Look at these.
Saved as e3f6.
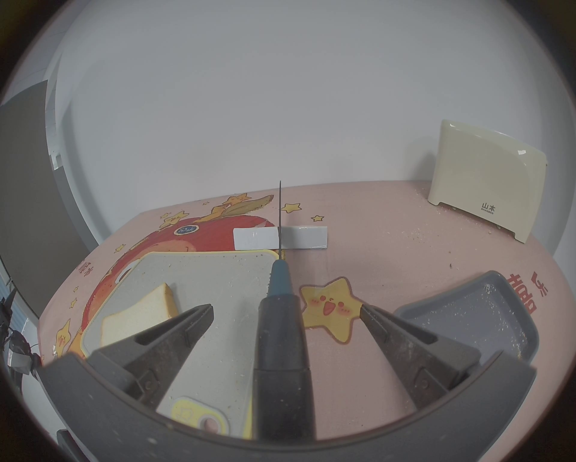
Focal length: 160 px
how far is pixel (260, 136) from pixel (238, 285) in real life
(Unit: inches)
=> 13.3 inches
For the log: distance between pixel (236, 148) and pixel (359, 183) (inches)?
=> 12.5 inches
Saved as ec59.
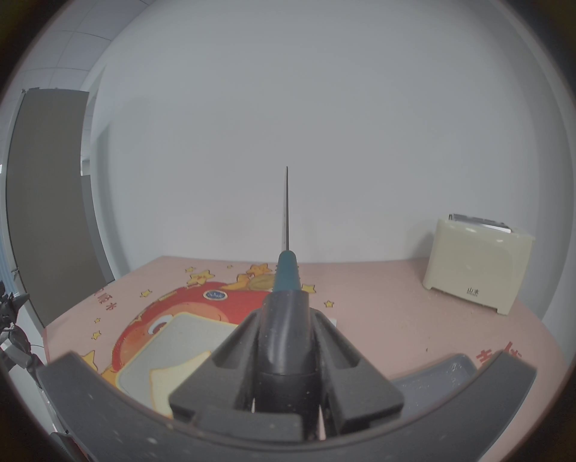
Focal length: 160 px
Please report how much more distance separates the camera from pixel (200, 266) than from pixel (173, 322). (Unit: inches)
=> 9.3 inches
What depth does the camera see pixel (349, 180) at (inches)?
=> 15.1 inches
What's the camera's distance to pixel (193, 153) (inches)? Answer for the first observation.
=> 14.4 inches
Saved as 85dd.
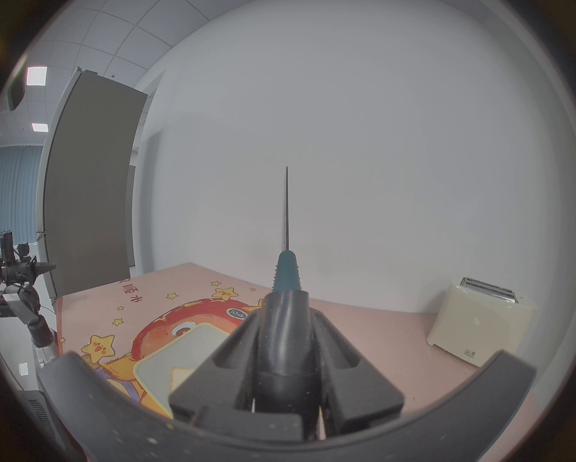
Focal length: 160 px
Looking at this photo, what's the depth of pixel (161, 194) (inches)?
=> 29.3 inches
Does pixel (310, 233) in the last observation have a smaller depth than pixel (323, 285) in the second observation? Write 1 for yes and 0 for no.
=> 0
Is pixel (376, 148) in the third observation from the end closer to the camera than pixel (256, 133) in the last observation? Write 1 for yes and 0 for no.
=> 1
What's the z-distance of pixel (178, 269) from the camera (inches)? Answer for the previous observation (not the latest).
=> 17.9 inches
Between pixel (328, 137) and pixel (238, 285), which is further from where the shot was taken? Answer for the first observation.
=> pixel (328, 137)
